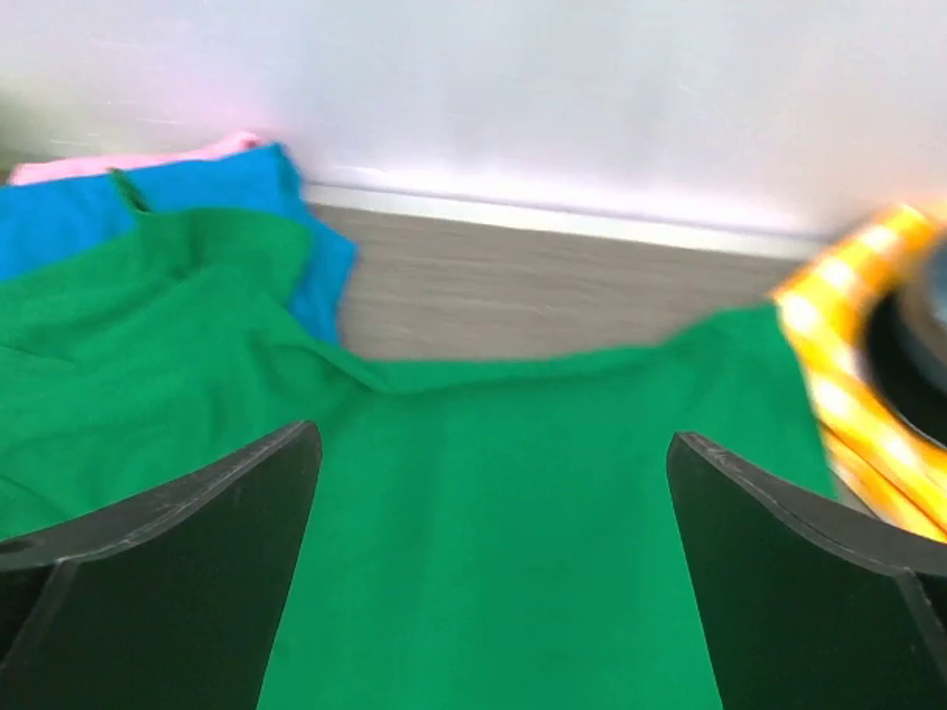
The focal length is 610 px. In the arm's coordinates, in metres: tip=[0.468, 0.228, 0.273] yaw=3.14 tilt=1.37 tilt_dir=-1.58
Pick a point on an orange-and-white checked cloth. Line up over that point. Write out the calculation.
Orange-and-white checked cloth: at (932, 491)
Going straight down, the gripper lands at: (488, 596)
Gap right in the image: about 0.279 m
Gap up in the image: about 0.060 m
Image right, in the arm's axes = (cos(yaw), sin(yaw)) = (cos(3.14), sin(3.14)) = (-1.000, 0.002)
Image up, in the arm's axes = (-sin(yaw), cos(yaw)) = (-0.002, -1.000)
Move = gap right * image right + gap up * image up = 0.279 * (-1.000, 0.002) + 0.060 * (-0.002, -1.000) = (-0.279, -0.059) m
Target = tip + move = (0.468, 0.228) + (-0.279, -0.059) = (0.189, 0.169) m
Length of the move = sqrt((-0.279)^2 + (-0.059)^2) = 0.285 m
Lined up before the move (within 0.02 m)? 0.285 >= 0.02, so no
